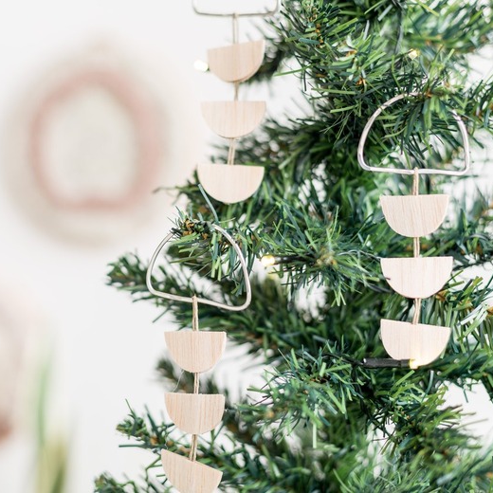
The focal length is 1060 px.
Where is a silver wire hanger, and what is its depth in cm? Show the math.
Location: (406, 170)
Edges: (361, 136), (468, 152)
Span in the image = √((468 - 361)² + (152 - 136)²) = 108 px
True span ≈ 5.6 cm
Depth = focal length · true span / span in the image = 1060 · 5.6 / 108 = 55.0 cm
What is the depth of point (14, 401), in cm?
96.8
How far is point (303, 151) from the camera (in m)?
0.611
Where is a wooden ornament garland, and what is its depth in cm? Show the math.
Location: (415, 267)
Edges: (413, 93), (415, 366)
Span in the image = √((415 - 413)² + (366 - 93)²) = 273 px
True span ≈ 14.0 cm
Depth = focal length · true span / span in the image = 1060 · 14.0 / 273 = 54.4 cm
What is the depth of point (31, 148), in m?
0.945
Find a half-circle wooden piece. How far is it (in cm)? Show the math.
Location: (414, 213)
Edges: (382, 211), (446, 213)
Span in the image = √((446 - 382)² + (213 - 211)²) = 64 px
True span ≈ 3.3 cm
Depth = focal length · true span / span in the image = 1060 · 3.3 / 64 = 54.7 cm
